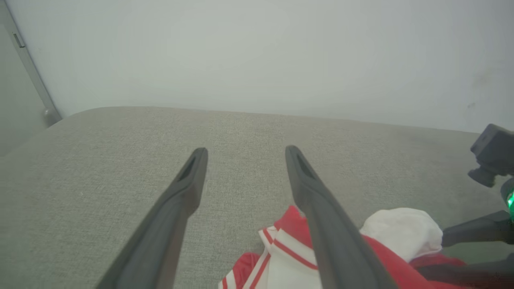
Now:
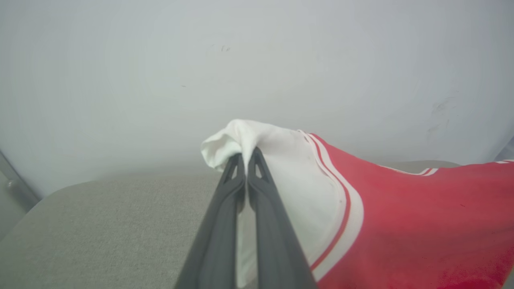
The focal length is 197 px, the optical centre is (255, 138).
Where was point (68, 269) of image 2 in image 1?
[90, 151]
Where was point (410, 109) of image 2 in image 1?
[447, 77]
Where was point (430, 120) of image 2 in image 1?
[468, 94]
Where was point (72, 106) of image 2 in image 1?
[111, 37]
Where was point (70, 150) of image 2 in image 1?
[104, 84]
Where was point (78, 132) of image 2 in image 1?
[113, 65]
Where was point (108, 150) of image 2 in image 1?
[137, 87]
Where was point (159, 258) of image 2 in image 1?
[176, 153]
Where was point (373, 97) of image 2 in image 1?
[408, 57]
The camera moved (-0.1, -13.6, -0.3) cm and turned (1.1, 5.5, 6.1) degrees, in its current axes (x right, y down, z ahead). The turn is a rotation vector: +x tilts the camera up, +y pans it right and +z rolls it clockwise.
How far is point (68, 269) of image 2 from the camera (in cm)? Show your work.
In image 1: (90, 151)
Lens distortion: too large to triangulate
Estimated depth ≈ 26.6 cm
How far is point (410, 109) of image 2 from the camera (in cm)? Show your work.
In image 1: (447, 77)
Lens distortion: too large to triangulate
Estimated depth ≈ 62.0 cm
